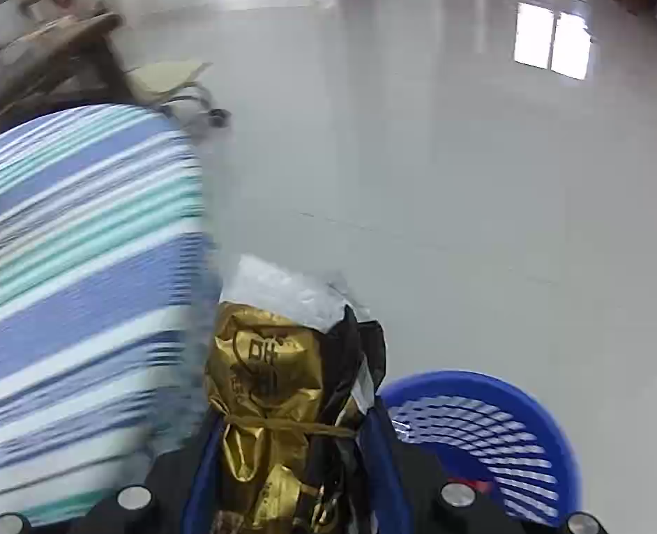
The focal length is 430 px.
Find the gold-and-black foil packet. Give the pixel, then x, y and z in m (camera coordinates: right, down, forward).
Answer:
[278,410], at (-0.011, 0.034, 0.096)

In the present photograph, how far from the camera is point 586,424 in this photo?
1.949ft

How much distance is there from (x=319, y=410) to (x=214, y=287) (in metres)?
0.172

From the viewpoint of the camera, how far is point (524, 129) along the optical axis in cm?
117.1

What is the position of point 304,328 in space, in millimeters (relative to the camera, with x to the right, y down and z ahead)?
(-6, 15, 101)

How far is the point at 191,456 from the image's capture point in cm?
8.1

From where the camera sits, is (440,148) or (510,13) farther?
(510,13)

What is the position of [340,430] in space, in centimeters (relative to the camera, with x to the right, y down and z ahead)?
(0.3, 3.8, 9.5)

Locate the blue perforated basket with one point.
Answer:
[501,431]

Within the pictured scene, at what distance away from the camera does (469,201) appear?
0.961 metres

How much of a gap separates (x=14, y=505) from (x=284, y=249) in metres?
0.773

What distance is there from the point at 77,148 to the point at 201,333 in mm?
289

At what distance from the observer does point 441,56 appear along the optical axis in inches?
61.31

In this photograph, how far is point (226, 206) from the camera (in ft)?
3.338

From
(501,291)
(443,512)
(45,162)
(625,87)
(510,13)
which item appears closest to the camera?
(443,512)

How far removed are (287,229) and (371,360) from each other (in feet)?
2.779

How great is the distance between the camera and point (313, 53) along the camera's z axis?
1.651 m

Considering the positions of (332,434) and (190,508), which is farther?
(332,434)

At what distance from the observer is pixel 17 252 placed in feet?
0.905
